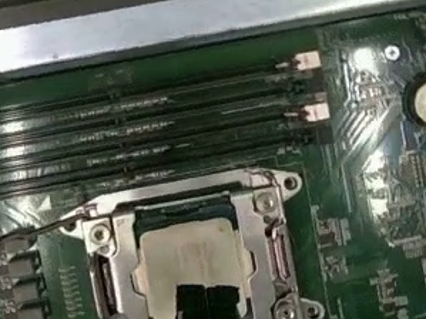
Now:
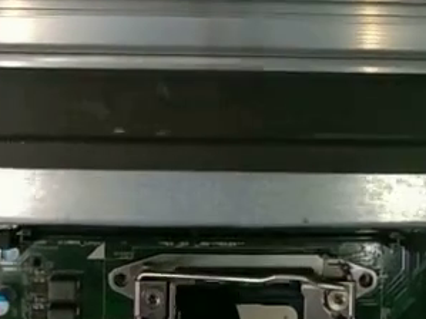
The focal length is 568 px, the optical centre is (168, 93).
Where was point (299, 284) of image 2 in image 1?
[229, 196]
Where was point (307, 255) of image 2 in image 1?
[232, 171]
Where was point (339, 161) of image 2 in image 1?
[72, 9]
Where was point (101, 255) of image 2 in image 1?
[48, 206]
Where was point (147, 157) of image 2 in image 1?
out of view
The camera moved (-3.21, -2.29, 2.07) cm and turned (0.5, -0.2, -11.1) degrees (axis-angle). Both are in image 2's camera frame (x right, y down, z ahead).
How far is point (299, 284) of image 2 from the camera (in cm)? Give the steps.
Match in image 1: (229, 196)
Lens distortion: small
Without the rotation = (229, 196) rotated by (-0.5, 0.2, 11.1) degrees = (210, 211)
Parallax in x = 210 - 299 = -89 px
Pixels from centre = 210 - 168 = 42 px
Depth = (focal length · move right - pixels from centre · move ahead) / parallax = (568 · (-3.21) - 42 · 2.07) / (-89) = (-1823.28 - 86.94) / (-89) = -1910.22 / (-89) = 21.5 cm
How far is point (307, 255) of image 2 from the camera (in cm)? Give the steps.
Match in image 1: (232, 171)
Lens distortion: small
Without the rotation = (232, 171) rotated by (-0.5, 0.2, 11.1) degrees = (217, 187)
Parallax in x = 217 - 307 = -90 px
Pixels from centre = 217 - 168 = 49 px
Depth = (focal length · move right - pixels from centre · move ahead) / parallax = (568 · (-3.21) - 49 · 2.07) / (-90) = (-1823.28 - 101.43) / (-90) = -1924.71 / (-90) = 21.4 cm
